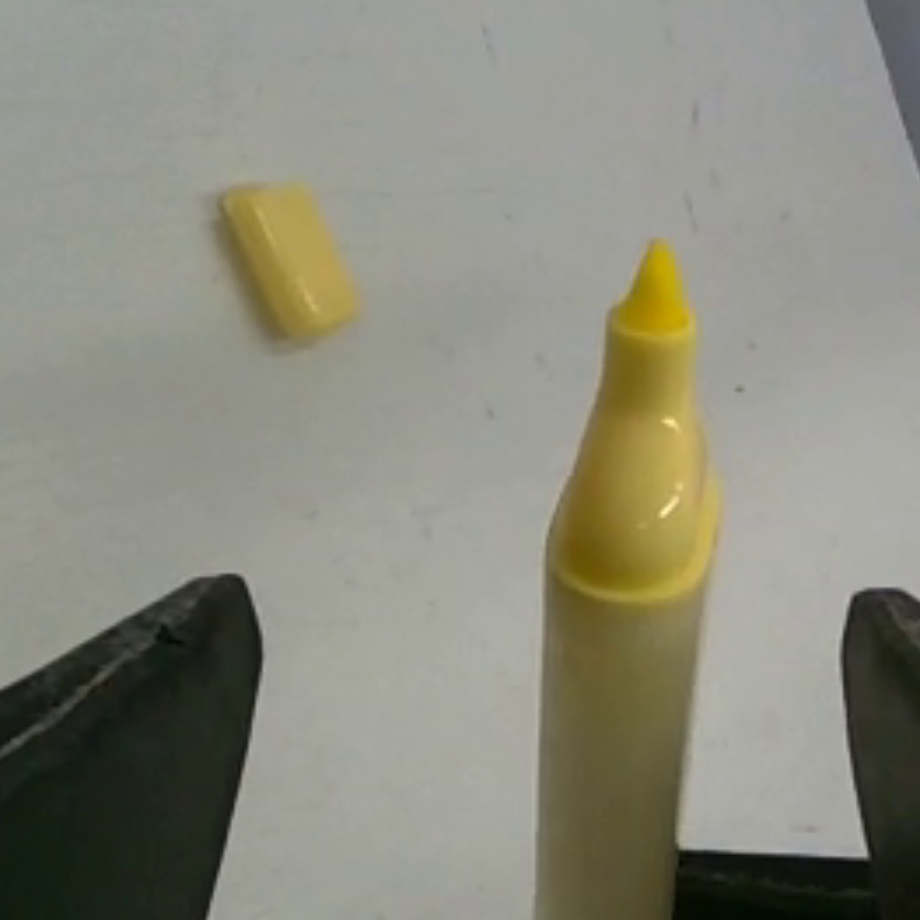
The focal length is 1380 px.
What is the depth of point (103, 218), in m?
0.342
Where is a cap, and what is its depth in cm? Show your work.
Pixel: (292, 260)
Opposite edges: (256, 186), (328, 330)
Span in the image = √((328 − 256)² + (330 − 186)²) = 161 px
Actual span ≈ 4.2 cm
Distance from the camera = focal length × actual span ÷ span in the image = 1380 × 4.2 ÷ 161 = 36.0 cm
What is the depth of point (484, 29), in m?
0.457
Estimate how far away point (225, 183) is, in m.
0.371
